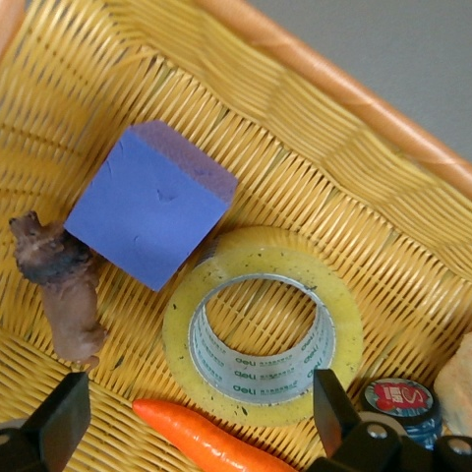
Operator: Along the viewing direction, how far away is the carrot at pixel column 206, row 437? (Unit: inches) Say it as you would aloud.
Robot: ten inches
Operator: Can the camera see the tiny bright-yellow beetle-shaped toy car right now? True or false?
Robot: false
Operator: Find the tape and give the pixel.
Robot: column 263, row 335
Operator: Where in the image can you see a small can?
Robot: column 399, row 401
